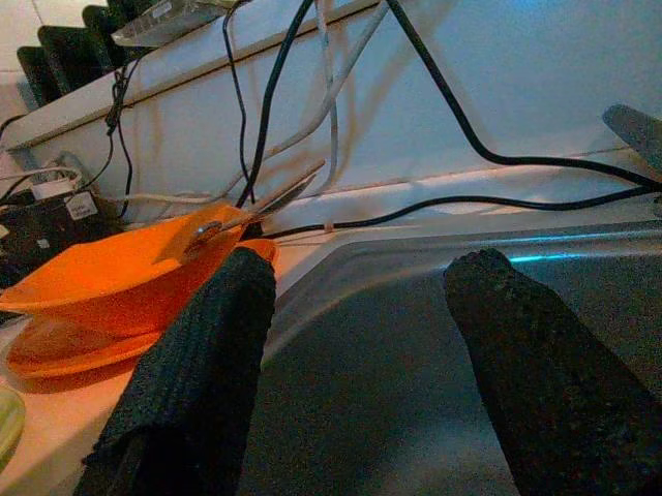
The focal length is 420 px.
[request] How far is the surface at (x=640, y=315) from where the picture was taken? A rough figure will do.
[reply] 26 centimetres
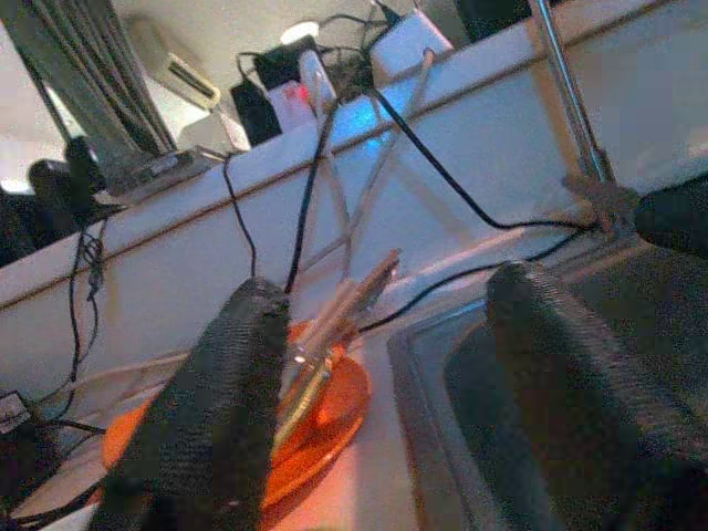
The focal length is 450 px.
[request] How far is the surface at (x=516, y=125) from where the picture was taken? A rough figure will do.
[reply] 47 centimetres
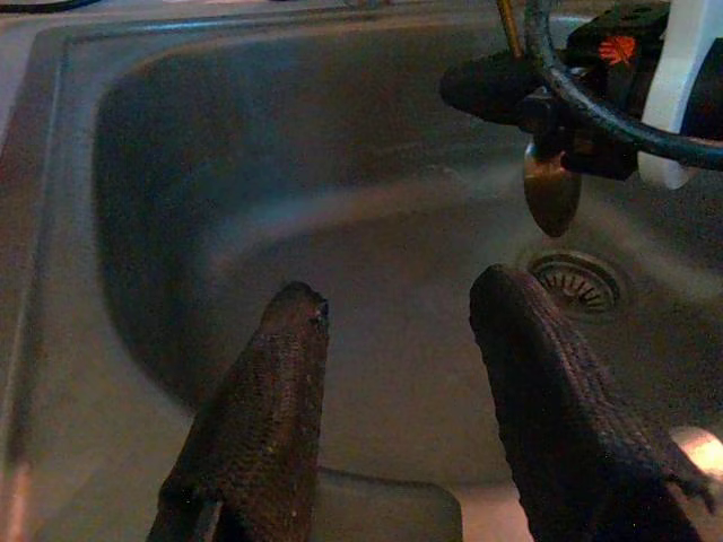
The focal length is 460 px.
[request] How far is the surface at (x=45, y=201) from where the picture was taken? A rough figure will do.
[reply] 17 centimetres
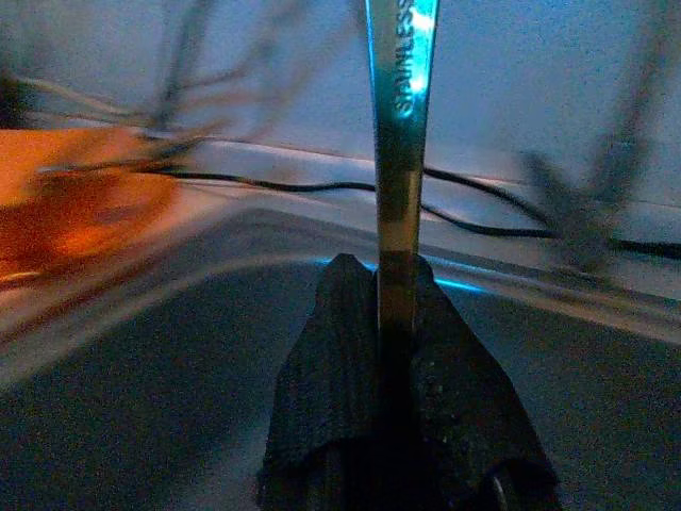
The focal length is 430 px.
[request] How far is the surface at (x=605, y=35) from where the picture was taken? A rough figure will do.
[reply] 26 centimetres
